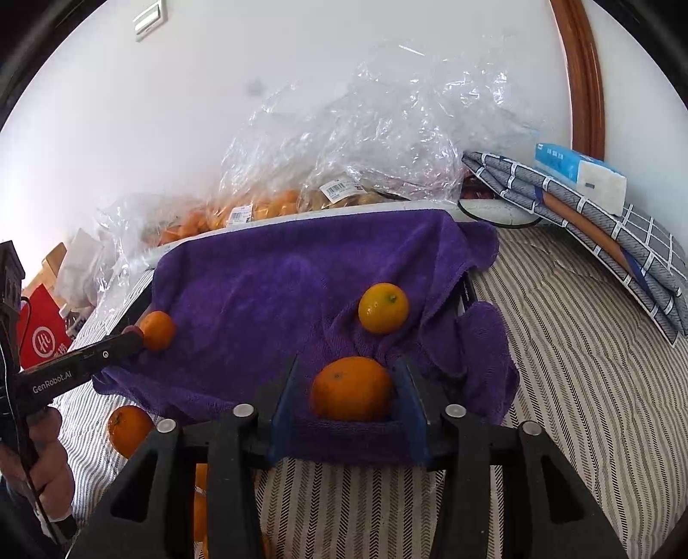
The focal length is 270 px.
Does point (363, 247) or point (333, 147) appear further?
point (333, 147)

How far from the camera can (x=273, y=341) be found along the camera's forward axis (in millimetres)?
192

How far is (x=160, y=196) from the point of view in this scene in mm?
349

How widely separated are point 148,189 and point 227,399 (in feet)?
1.80

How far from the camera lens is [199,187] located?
43.1cm

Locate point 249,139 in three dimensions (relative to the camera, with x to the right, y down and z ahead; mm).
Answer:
(-165, -257, 367)

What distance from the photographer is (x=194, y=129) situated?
1.191ft

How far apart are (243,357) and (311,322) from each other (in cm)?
5.9

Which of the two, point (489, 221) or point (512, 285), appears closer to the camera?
point (512, 285)

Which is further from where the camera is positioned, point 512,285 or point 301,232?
point 301,232

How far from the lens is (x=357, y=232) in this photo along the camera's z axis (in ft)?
0.85

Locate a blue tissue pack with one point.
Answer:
(581, 172)

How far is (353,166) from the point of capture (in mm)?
303

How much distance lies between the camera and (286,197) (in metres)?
0.36

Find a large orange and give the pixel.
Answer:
[351,388]

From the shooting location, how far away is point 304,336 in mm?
189

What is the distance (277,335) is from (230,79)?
439mm

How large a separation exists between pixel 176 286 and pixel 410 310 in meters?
0.27

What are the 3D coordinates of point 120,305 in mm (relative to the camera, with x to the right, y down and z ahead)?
(-365, 20, 308)

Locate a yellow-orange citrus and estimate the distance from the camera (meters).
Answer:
[383,308], 0.164 meters
